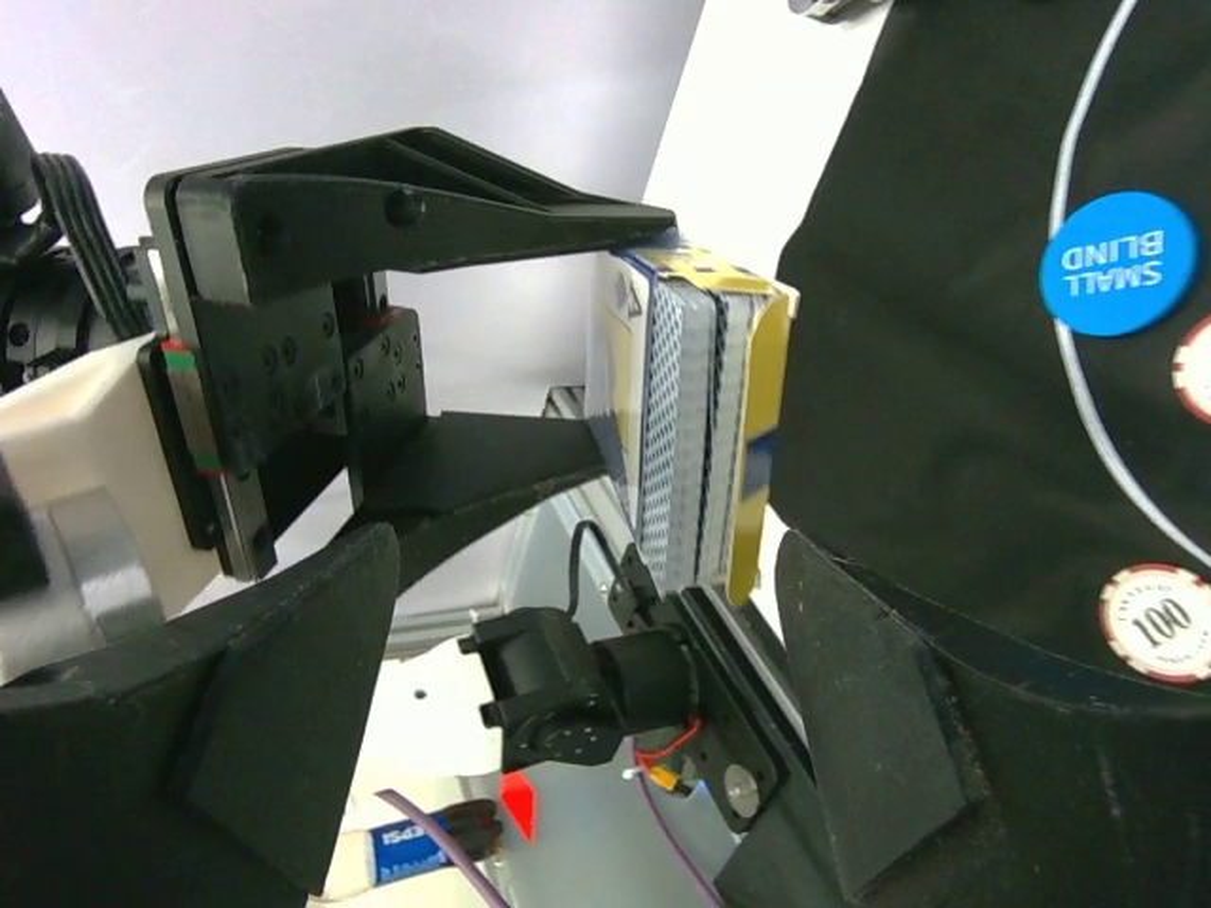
Input: What's the minimum gripper opening that fits around the blue SMALL BLIND button? A rough figure will do.
Output: 49 mm
Input: How far back from the lens is the blue SMALL BLIND button? A rough figure will do.
Output: 258 mm
